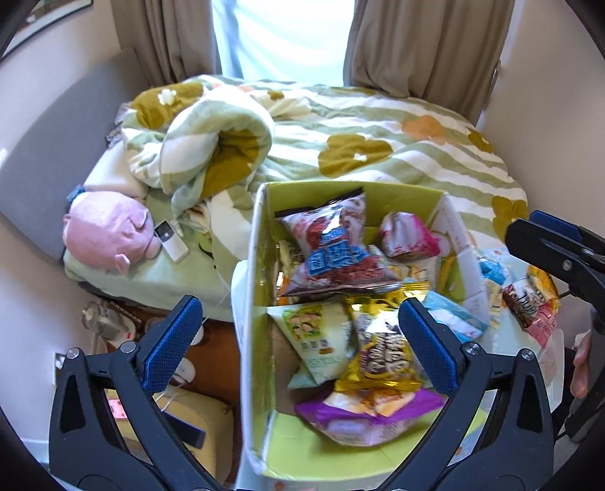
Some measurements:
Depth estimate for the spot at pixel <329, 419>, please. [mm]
143 millimeters
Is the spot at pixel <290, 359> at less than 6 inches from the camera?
no
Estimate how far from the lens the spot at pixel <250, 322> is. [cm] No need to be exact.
17 centimeters
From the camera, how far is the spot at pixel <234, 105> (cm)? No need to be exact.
35 centimeters
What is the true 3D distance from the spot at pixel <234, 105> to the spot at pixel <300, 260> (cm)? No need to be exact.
29 centimeters
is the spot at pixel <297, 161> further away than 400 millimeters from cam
yes
